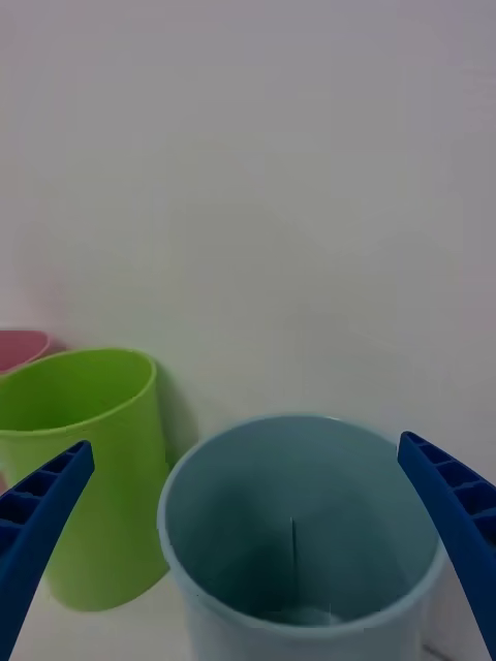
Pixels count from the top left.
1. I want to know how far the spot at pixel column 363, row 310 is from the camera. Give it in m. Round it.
0.29
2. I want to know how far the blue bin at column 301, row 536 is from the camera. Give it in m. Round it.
0.35
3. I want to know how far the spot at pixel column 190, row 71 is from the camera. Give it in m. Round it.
0.30
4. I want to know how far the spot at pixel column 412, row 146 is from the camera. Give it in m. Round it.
0.24
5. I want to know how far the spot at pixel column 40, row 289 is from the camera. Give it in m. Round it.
0.52
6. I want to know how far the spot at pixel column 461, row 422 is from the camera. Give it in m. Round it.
0.27
